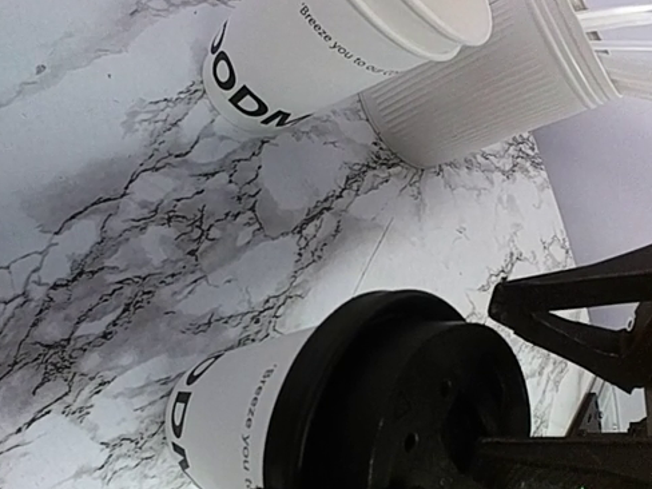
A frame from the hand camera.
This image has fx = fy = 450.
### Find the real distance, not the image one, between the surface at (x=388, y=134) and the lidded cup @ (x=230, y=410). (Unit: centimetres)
around 23.2 centimetres

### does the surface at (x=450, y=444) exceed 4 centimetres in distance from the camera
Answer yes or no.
yes

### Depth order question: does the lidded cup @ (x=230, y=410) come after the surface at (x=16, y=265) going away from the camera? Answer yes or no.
no

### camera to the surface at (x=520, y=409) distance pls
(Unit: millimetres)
around 113 millimetres

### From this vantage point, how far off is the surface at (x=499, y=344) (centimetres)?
around 10.8 centimetres

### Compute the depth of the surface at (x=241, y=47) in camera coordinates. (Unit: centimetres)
around 18.6 centimetres

